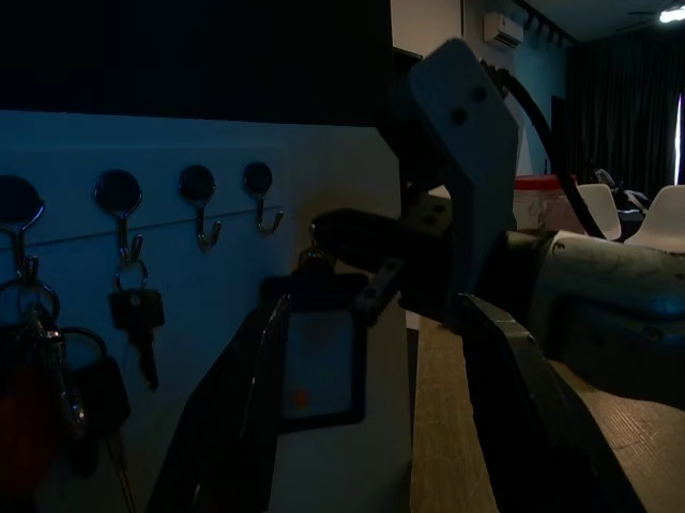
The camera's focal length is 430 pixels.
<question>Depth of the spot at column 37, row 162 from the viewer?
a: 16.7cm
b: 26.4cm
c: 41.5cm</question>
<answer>a</answer>
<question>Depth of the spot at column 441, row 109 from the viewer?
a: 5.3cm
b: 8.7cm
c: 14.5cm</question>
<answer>c</answer>
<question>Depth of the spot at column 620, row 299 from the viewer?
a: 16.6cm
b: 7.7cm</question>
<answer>a</answer>
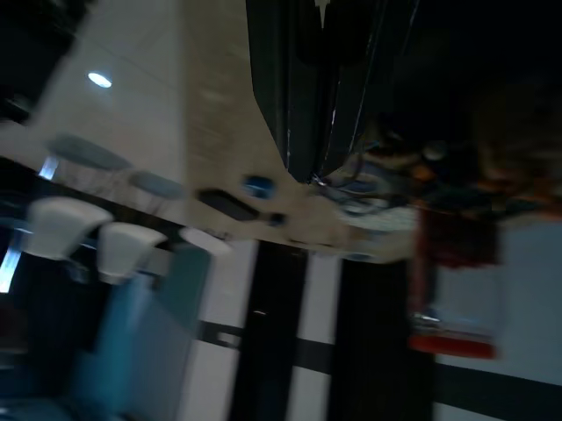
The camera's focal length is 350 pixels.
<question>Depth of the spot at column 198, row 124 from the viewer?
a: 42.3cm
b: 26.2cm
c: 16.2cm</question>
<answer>a</answer>
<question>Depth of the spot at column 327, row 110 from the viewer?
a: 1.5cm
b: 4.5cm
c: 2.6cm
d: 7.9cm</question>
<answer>d</answer>
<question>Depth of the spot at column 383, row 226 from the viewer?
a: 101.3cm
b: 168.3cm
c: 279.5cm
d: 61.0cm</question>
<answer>d</answer>
